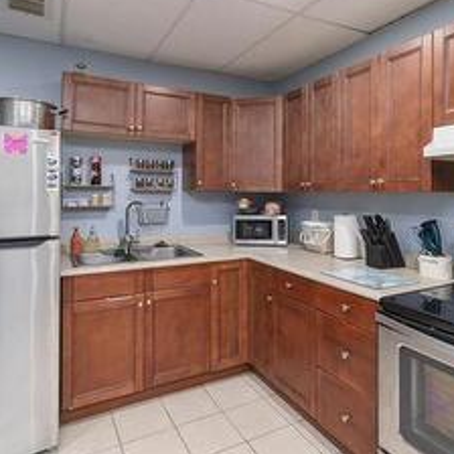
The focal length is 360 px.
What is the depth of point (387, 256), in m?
2.141
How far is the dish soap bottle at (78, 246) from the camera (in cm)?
249.4
